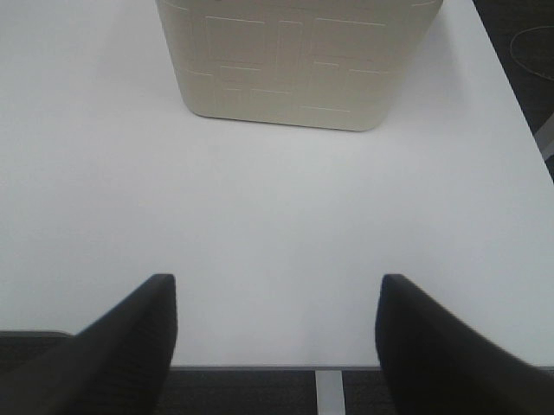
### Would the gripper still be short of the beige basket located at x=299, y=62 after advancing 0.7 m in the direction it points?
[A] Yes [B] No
[B] No

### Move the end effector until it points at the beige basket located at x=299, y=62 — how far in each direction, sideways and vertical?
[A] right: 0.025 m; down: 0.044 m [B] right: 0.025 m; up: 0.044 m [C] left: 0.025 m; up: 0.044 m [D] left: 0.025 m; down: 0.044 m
[B] right: 0.025 m; up: 0.044 m

